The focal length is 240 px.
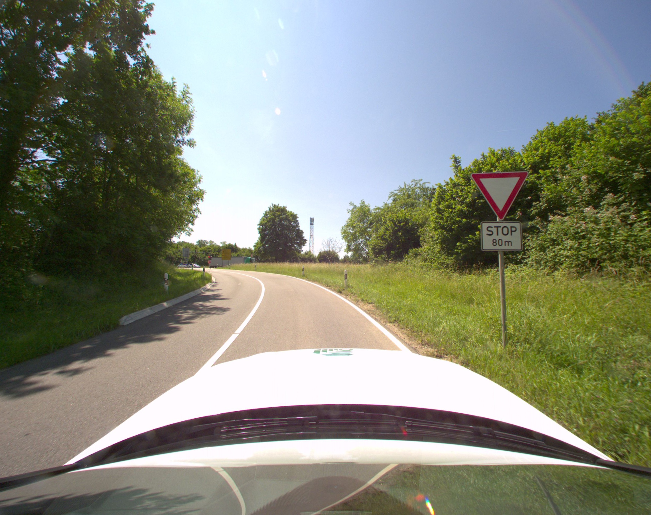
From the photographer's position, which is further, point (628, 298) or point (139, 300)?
point (139, 300)

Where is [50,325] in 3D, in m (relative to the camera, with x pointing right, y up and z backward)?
(-6.48, -1.58, -5.65)

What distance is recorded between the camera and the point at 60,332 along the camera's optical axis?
493 cm

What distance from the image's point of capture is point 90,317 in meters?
5.87

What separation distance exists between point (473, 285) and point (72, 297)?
13380 mm

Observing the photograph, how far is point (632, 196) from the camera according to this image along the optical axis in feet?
23.2

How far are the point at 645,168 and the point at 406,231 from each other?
14207mm

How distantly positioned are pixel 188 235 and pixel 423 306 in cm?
3081

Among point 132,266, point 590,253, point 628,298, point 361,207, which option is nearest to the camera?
point 628,298

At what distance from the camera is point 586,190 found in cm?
804

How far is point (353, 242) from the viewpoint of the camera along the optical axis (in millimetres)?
30035

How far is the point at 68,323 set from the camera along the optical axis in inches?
230

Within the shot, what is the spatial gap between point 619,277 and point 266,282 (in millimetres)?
15256

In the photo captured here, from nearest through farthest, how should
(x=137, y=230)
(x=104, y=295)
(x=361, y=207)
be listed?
(x=104, y=295), (x=137, y=230), (x=361, y=207)

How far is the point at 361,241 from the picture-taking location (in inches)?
1185

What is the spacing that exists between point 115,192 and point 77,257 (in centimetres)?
318

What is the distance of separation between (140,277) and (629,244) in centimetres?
1951

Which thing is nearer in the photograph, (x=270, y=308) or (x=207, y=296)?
(x=270, y=308)

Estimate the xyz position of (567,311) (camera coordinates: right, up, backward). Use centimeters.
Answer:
(471, -108, -482)

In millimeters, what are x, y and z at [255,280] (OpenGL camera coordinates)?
(-5694, -1796, -18595)

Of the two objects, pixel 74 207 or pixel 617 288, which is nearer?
pixel 617 288

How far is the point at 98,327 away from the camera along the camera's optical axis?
5563mm

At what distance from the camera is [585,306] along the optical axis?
4.59m
